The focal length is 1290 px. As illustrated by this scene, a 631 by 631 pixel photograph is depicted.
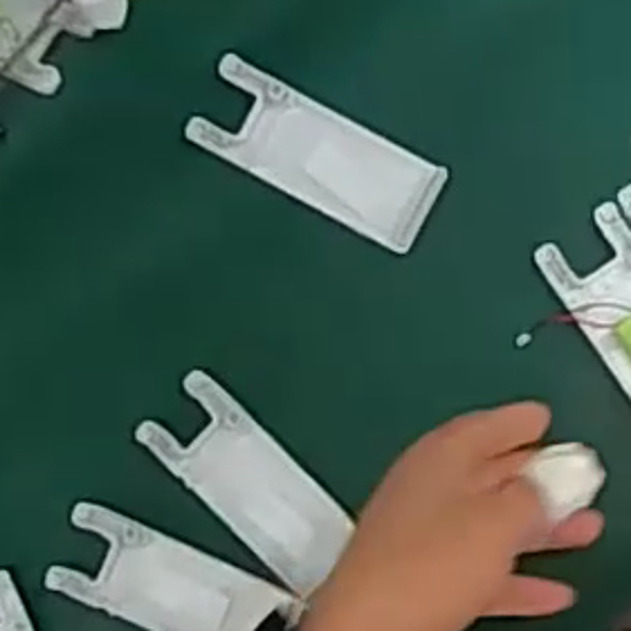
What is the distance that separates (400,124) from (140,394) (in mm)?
158

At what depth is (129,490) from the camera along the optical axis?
557 millimetres

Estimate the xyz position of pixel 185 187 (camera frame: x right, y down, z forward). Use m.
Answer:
(-0.054, -0.053, 0.557)

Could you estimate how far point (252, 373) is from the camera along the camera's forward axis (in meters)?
0.549

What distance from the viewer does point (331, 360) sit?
0.542 metres

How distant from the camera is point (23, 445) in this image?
0.568m

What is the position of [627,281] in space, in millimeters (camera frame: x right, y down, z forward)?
(128, -14, 523)

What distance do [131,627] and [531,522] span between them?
21.8 cm

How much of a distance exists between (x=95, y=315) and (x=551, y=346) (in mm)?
195

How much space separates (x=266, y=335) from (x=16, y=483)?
0.414ft

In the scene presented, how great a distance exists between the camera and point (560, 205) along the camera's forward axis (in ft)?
1.734

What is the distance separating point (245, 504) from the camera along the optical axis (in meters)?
0.546

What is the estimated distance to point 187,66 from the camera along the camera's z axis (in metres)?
0.558

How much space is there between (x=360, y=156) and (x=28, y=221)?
0.487 feet

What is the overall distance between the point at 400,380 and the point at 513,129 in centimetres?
11.4

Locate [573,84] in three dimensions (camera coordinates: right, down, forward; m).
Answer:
(0.107, -0.096, 0.535)

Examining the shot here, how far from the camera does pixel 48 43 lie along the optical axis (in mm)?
570

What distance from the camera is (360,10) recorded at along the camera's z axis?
0.551 m
